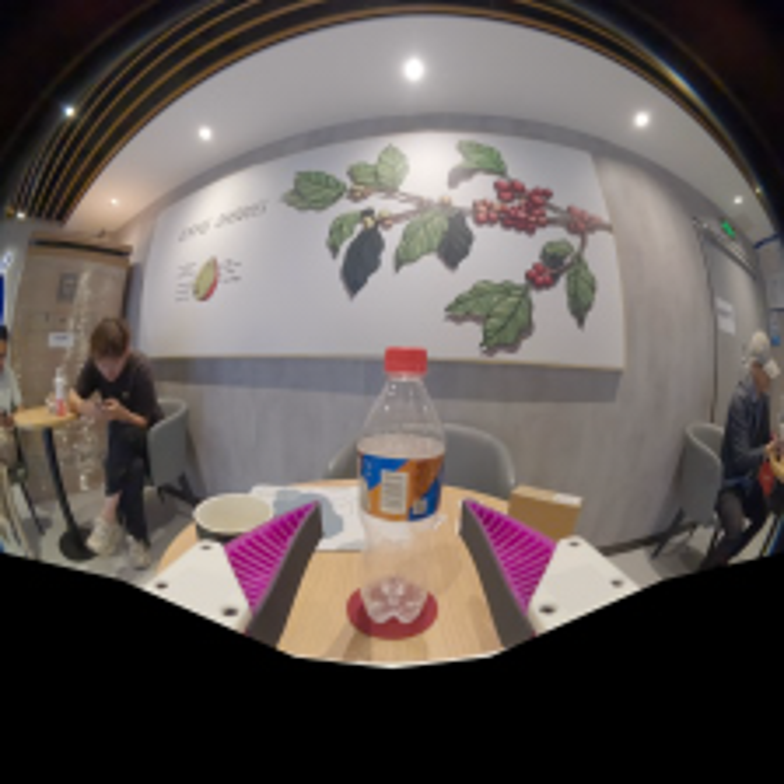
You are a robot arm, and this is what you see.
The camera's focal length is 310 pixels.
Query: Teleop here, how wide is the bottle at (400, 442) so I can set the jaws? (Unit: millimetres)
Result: 53 mm
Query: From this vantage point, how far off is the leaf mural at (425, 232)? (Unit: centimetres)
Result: 122.1 cm
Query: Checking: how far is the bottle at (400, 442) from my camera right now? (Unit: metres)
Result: 0.193 m
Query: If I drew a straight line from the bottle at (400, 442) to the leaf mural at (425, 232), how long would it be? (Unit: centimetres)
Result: 126.9 cm
